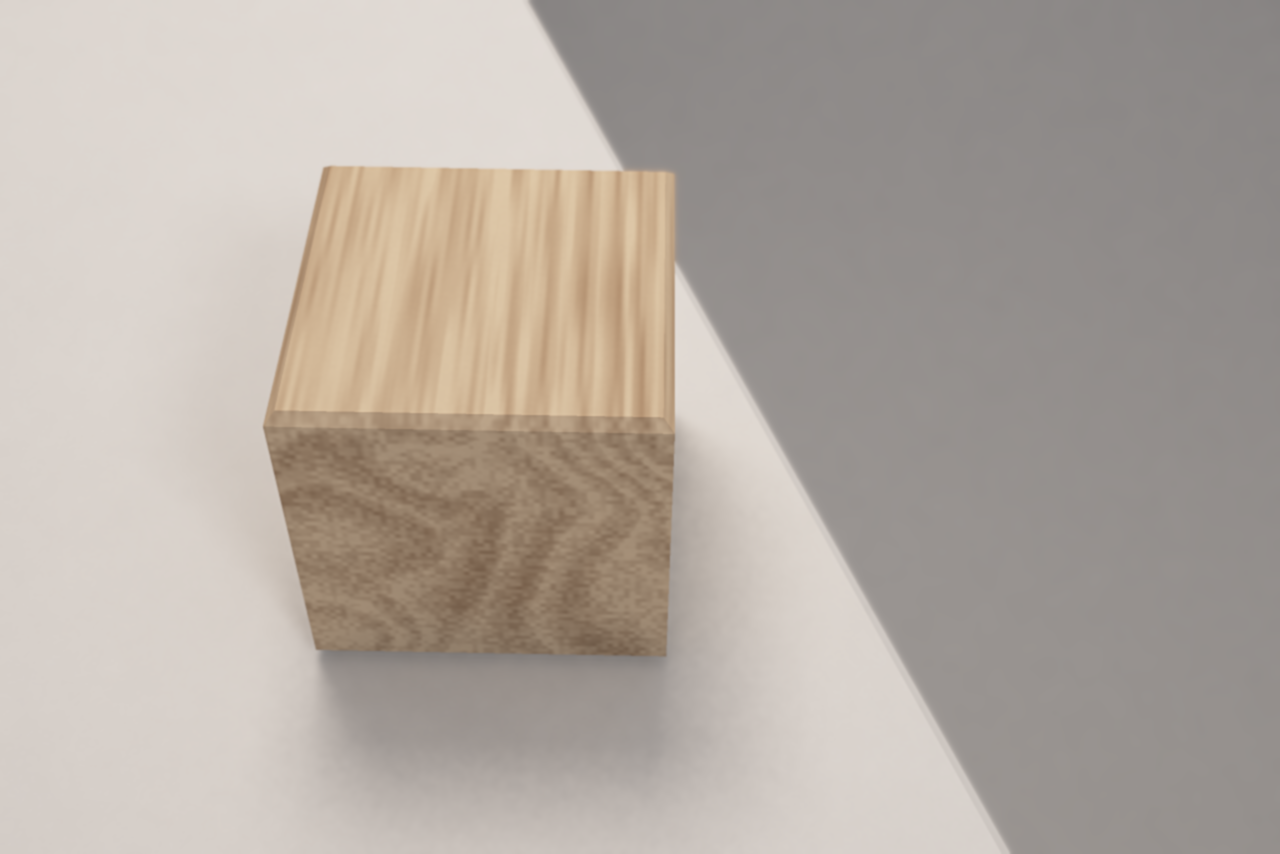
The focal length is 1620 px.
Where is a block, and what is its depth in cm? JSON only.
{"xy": [481, 411], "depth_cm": 19.2}
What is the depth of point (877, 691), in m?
0.224
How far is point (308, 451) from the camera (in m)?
0.195
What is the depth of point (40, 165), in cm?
29.9
